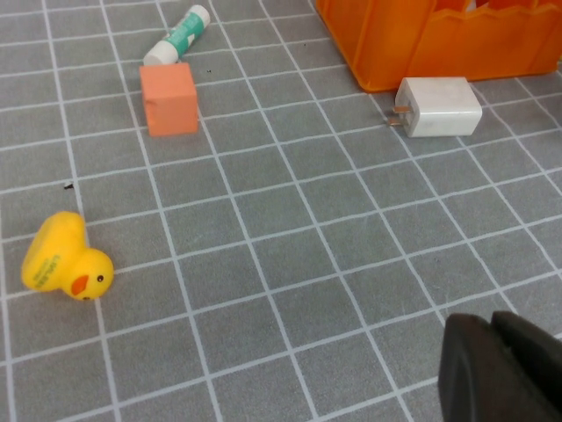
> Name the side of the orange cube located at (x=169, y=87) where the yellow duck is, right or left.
left
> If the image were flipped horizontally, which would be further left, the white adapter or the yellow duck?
the white adapter
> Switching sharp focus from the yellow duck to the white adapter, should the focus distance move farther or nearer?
farther
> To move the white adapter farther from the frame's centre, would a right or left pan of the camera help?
left
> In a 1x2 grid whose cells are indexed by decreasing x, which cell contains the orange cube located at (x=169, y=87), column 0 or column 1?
column 1
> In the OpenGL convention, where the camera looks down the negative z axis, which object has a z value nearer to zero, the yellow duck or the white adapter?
the yellow duck
